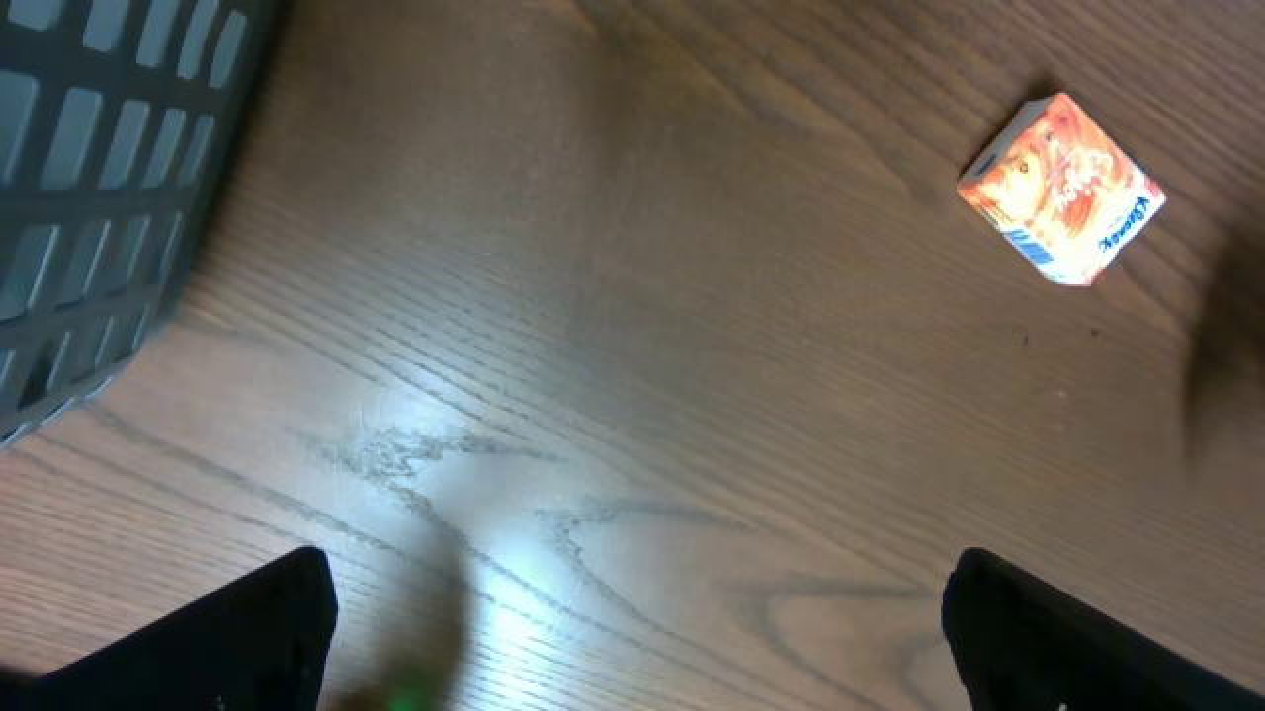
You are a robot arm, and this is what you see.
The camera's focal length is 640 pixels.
### Jaw opening for the orange box seen at (1056, 186) (centimetres)?
About 7.4 cm.

### Report the depth value at the orange box seen at (1056, 186). Use centimetres.
About 27.9 cm.

